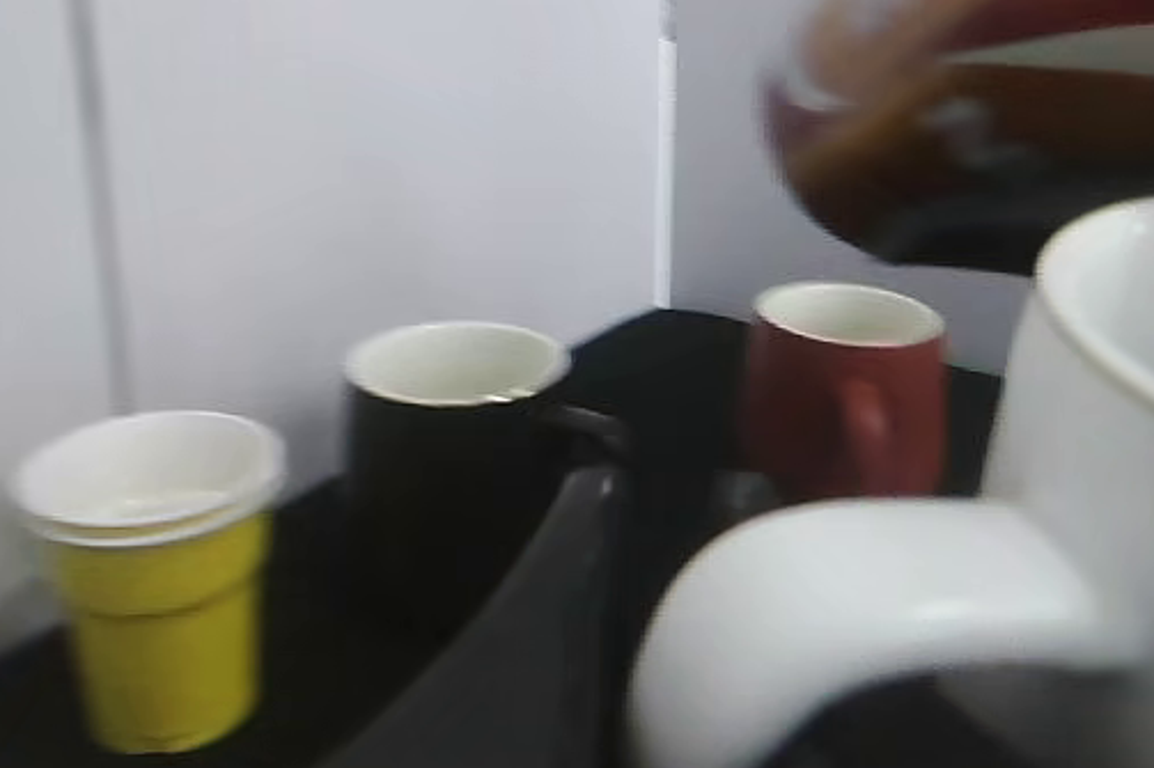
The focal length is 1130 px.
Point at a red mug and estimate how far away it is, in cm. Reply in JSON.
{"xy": [843, 390], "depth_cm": 48.5}
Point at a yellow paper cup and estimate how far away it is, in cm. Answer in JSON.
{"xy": [147, 571], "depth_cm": 32.6}
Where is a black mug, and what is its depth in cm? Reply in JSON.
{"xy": [466, 468], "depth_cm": 40.3}
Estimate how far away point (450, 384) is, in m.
0.466
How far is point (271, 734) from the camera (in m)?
0.357
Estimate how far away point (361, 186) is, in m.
0.516
